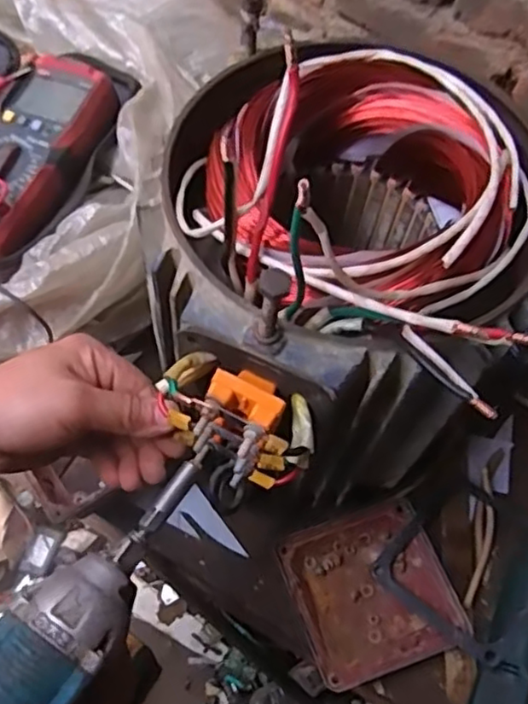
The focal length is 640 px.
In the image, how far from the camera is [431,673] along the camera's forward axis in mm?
483

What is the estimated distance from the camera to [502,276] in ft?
1.152

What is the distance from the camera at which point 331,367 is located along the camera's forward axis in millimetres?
323

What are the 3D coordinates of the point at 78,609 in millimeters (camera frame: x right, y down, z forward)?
(-91, 126, 295)

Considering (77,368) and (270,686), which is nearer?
(77,368)

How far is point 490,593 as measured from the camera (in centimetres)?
51.9

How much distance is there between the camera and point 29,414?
13.10 inches

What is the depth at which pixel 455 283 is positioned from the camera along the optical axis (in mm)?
334

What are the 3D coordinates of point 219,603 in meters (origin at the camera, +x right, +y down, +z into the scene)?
(-0.061, 0.344, 0.833)

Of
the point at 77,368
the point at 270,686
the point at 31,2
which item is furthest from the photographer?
the point at 270,686

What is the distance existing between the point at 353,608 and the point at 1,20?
0.660m

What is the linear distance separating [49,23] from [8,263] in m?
0.252

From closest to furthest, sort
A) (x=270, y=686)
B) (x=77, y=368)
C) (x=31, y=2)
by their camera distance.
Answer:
(x=77, y=368)
(x=31, y=2)
(x=270, y=686)

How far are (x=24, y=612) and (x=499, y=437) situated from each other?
446 millimetres

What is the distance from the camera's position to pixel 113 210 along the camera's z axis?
0.535 m

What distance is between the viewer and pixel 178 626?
4.071 feet

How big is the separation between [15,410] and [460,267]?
0.790 feet

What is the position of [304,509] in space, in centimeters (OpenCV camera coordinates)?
(3.2, 13.2, 52.1)

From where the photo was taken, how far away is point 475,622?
503mm

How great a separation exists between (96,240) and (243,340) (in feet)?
0.752

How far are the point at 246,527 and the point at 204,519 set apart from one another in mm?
37
